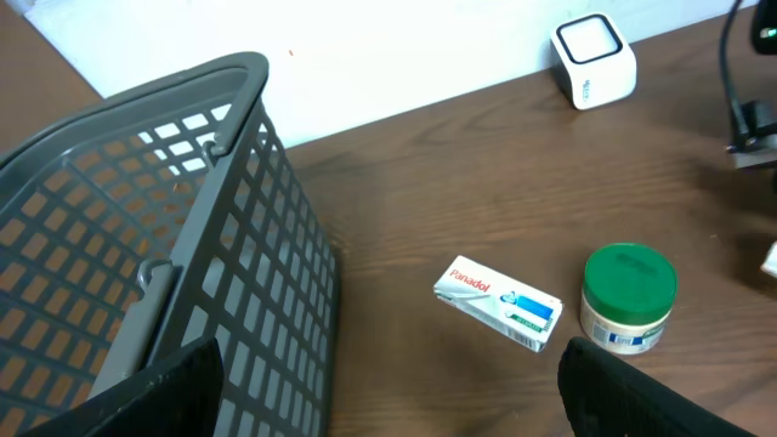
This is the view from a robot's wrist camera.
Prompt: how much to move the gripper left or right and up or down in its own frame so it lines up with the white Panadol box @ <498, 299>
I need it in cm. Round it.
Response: 11 centimeters to the right, then 17 centimeters down

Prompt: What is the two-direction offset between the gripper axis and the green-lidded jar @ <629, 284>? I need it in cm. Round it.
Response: 19 centimeters to the right, then 11 centimeters down

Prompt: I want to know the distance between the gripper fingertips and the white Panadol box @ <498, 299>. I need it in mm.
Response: 319 millimeters

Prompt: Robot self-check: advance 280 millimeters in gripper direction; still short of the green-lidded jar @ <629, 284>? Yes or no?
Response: no

